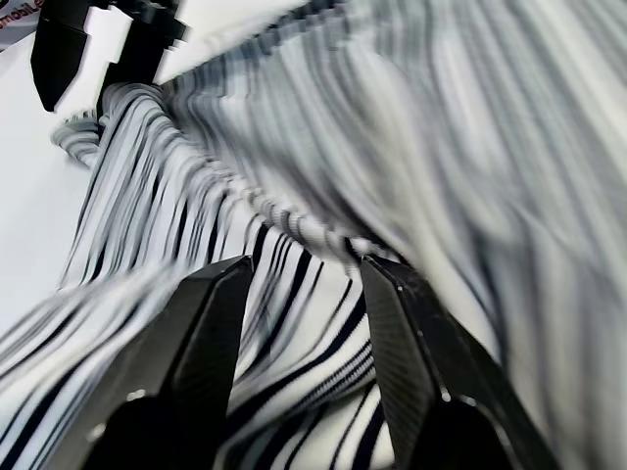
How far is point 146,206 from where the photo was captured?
17.5 centimetres

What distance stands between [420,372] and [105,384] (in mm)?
58

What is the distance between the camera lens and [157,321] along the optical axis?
0.064m

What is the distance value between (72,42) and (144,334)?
21.4cm

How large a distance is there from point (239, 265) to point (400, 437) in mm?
60

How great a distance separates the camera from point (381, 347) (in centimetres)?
7.7

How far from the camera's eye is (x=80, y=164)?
237 mm

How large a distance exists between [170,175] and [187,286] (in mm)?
133

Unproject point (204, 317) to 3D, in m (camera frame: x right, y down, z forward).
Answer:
(-0.024, 0.015, 0.064)

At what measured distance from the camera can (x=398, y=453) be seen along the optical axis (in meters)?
0.066

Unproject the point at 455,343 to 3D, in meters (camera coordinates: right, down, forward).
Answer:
(0.027, 0.018, 0.058)

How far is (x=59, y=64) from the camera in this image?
0.179 meters

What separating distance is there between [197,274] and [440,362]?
0.061m

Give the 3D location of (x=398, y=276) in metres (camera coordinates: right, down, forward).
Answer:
(0.021, 0.007, 0.075)

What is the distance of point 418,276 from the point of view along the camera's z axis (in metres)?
0.075

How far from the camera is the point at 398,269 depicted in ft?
0.257

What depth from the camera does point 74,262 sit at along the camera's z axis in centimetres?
17.0

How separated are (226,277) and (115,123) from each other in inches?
8.28
